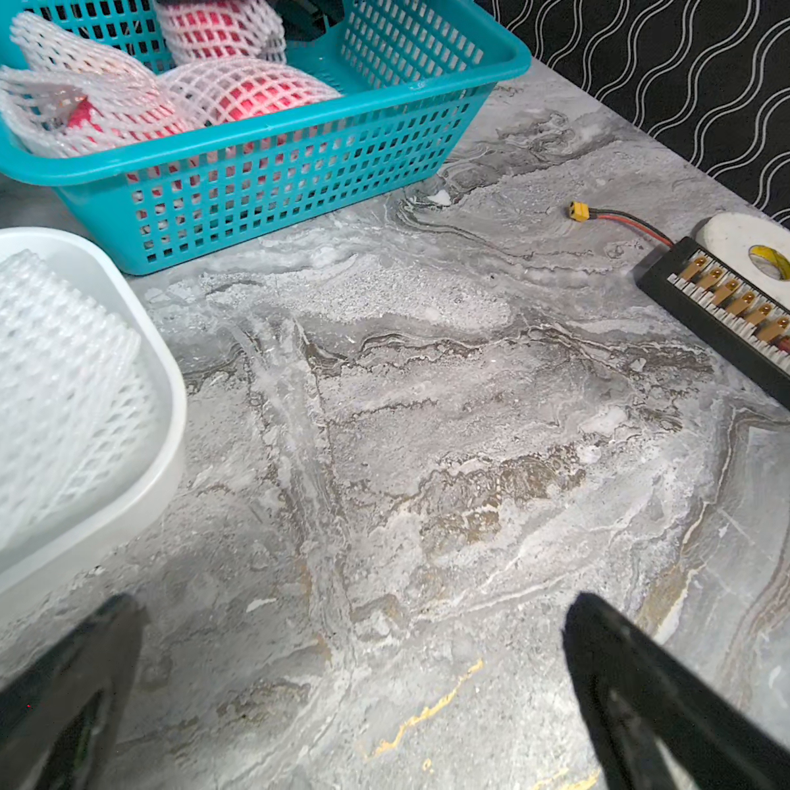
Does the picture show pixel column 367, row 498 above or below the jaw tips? Above.
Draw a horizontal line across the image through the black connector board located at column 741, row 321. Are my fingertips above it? No.
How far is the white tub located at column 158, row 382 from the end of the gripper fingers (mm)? 151 millimetres.
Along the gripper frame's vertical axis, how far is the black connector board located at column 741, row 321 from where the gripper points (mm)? 34 millimetres down.
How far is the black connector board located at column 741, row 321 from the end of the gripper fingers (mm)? 398 millimetres.
